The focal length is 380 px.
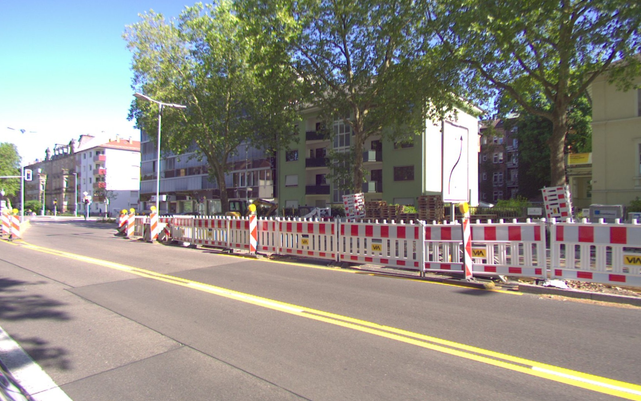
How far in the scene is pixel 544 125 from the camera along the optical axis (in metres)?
57.7

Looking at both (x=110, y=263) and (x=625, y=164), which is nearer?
(x=110, y=263)

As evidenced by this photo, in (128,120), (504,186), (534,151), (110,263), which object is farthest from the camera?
(504,186)

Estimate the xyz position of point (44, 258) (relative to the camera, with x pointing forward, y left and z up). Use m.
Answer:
(11.40, 8.33, -1.69)

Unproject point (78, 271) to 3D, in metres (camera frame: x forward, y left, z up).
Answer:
(8.82, 5.66, -1.60)

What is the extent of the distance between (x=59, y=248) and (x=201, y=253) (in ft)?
22.3

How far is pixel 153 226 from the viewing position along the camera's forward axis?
51.5 ft

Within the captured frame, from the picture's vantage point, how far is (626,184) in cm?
2360

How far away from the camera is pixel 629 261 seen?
1475cm

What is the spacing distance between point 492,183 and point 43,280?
82.2 m

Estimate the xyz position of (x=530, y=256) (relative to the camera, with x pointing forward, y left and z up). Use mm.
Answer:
(16332, -8976, -2326)

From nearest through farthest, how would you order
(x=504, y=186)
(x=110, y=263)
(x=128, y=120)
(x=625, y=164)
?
(x=110, y=263)
(x=625, y=164)
(x=128, y=120)
(x=504, y=186)

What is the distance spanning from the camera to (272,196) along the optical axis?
43.9 meters

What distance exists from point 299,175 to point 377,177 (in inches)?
345

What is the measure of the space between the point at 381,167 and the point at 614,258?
2253cm

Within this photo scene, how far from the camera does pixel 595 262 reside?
1419cm

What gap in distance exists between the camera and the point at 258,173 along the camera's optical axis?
45431mm

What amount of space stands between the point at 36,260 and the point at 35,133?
108 ft

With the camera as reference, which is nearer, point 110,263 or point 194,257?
point 110,263

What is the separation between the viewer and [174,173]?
57569 mm

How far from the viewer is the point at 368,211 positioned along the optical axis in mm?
24825

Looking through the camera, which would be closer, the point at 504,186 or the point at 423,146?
the point at 423,146

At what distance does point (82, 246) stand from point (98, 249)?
2.26m
